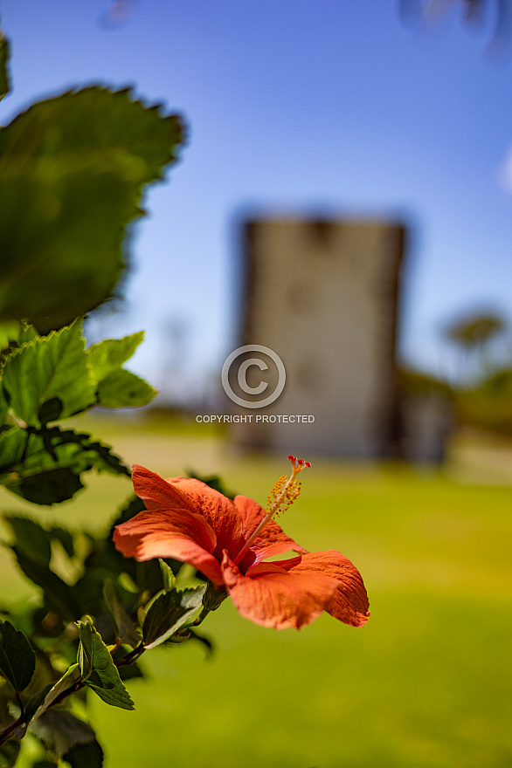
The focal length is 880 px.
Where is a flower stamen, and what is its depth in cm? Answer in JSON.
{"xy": [278, 500], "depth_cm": 44.2}
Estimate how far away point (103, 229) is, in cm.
26.3
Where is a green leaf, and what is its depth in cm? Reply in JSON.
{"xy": [100, 668], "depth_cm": 39.1}
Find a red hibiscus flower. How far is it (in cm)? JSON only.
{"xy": [243, 551], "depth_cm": 42.1}
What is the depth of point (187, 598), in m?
0.414
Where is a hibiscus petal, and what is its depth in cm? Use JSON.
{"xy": [278, 594], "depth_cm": 36.6}
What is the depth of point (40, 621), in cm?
55.2
